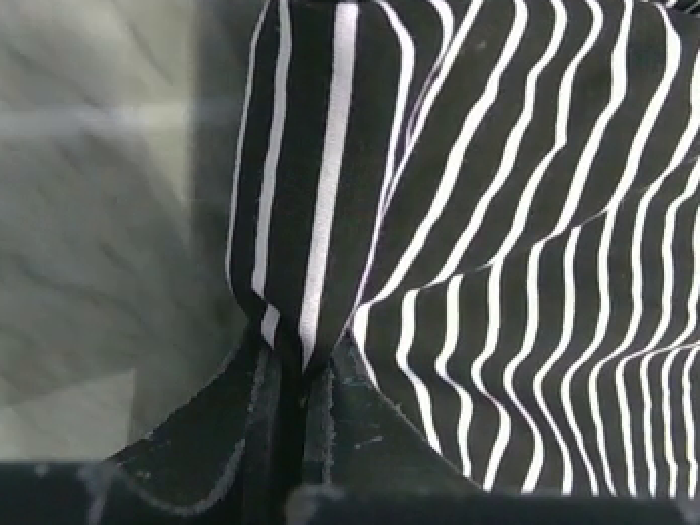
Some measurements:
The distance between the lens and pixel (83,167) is 11.9 centimetres.
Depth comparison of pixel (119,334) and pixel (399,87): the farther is pixel (119,334).
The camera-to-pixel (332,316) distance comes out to 12.5 centimetres.
